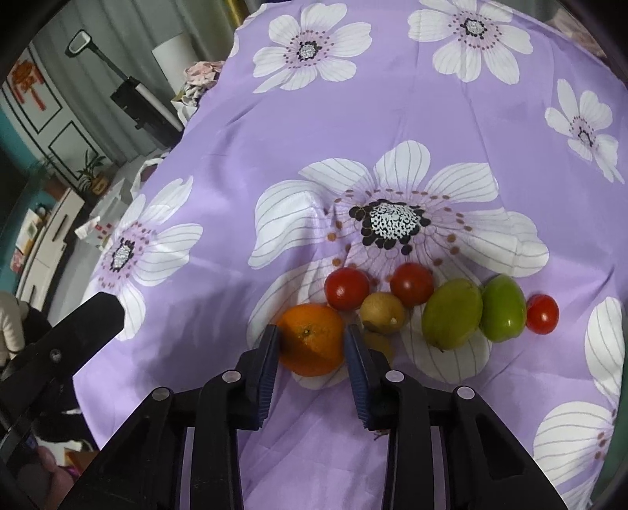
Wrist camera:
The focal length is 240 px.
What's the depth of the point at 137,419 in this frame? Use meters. around 0.049 meters
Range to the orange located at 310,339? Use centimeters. around 11.9 centimeters
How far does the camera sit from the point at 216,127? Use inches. around 12.6 inches
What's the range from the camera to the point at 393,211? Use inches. around 5.9 inches
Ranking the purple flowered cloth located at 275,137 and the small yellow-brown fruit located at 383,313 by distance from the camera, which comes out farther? the purple flowered cloth
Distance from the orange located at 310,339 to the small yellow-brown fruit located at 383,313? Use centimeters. around 4.3 centimeters
